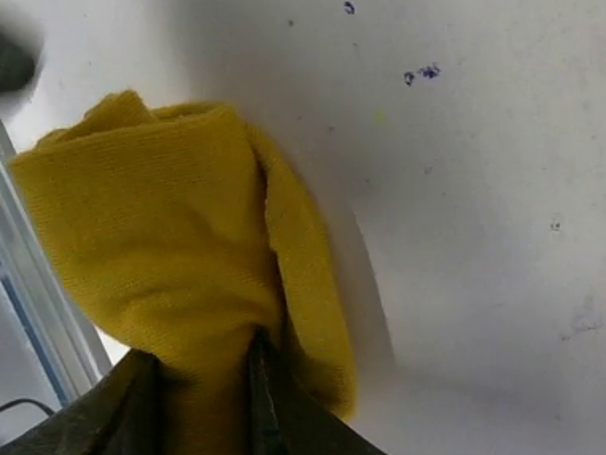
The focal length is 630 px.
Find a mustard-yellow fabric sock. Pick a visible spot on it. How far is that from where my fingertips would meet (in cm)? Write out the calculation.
Where the fingertips would meet: at (206, 349), depth ≈ 14.9 cm
Mustard-yellow fabric sock: at (182, 234), depth ≈ 12.1 cm
Ahead = object depth - fingertip depth = 12.1 - 14.9 = -2.8 cm
Right of the fingertips ≈ -0.4 cm
Down from the fingertips ≈ -2.6 cm
Distance = √(ahead² + right² + down²) = √((-2.8)² + (-0.4)² + (-2.6)²) = 3.8 cm
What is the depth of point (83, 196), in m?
0.119
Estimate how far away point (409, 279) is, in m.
0.115
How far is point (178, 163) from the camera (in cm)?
11.7
